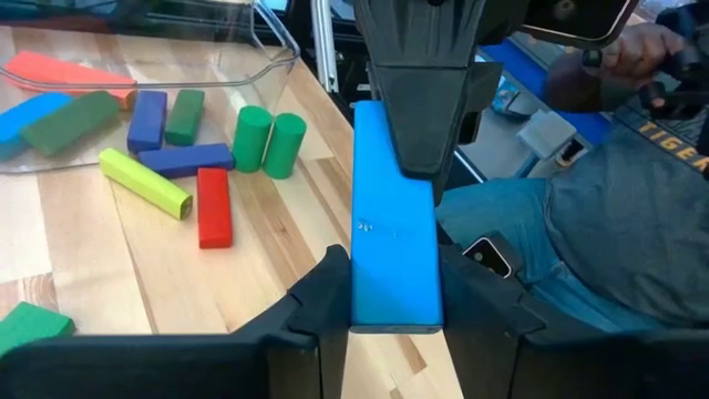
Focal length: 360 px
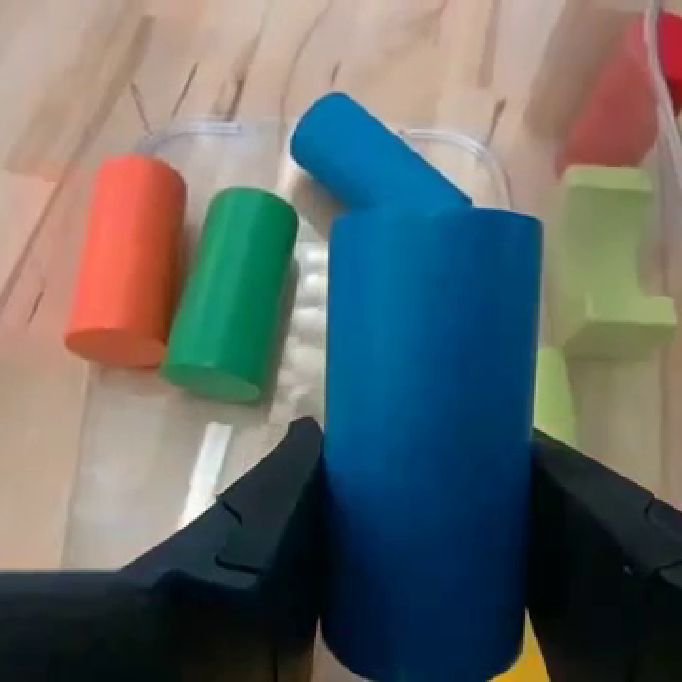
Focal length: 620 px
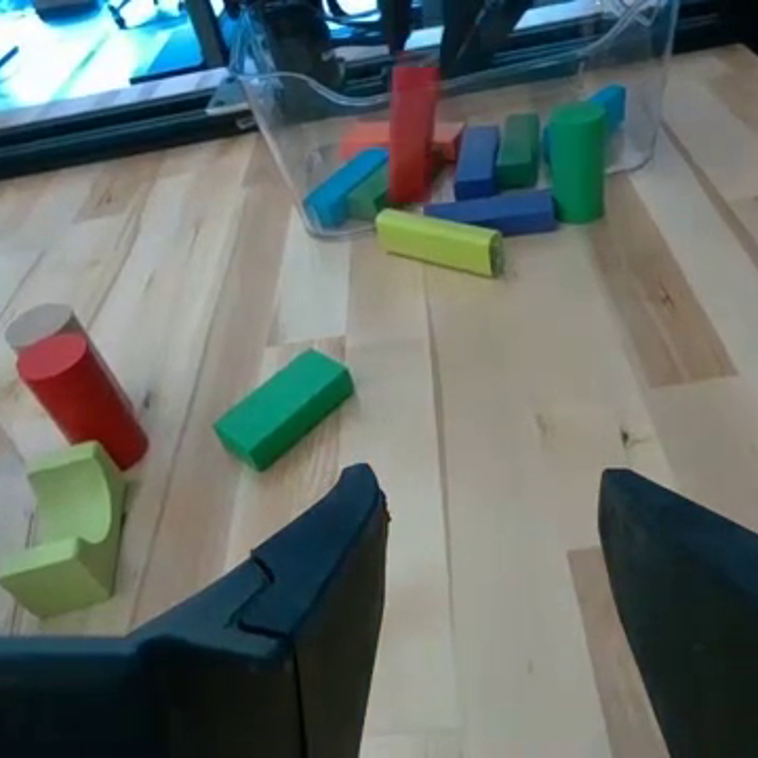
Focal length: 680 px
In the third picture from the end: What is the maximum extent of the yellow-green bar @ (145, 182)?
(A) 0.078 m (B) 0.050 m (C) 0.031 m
A
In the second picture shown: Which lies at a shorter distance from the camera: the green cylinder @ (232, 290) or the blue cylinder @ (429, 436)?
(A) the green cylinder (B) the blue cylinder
B
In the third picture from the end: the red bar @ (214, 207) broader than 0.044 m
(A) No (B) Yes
A
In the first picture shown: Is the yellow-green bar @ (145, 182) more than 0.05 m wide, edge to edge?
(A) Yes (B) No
B
